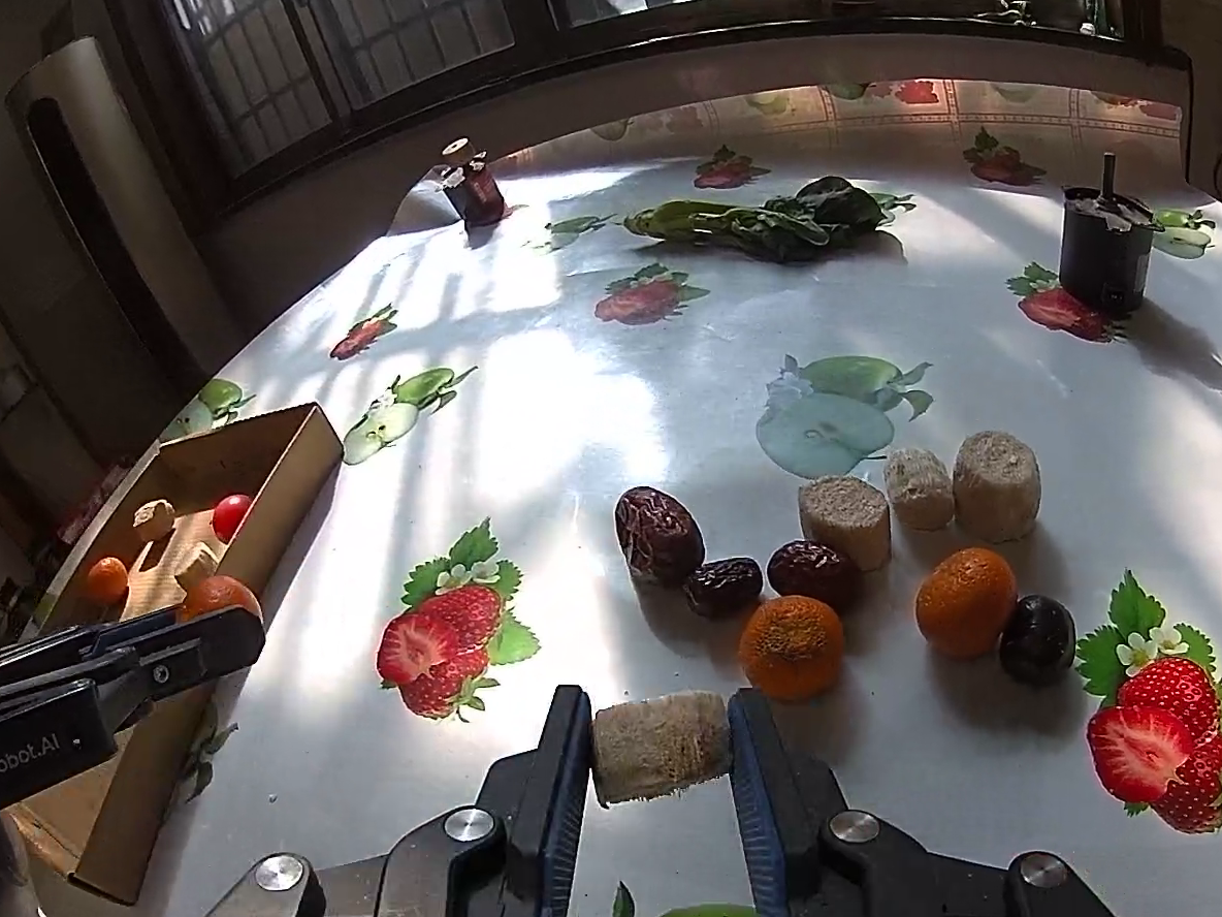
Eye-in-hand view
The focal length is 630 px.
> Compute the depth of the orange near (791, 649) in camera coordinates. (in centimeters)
The orange near (791, 649) sits about 17.5 cm away.
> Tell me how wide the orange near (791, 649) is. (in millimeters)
Best guess: 31 mm.
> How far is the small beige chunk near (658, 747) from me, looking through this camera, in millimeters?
The depth is 103 mm.
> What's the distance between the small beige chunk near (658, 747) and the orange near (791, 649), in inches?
Best guess: 3.2 in.
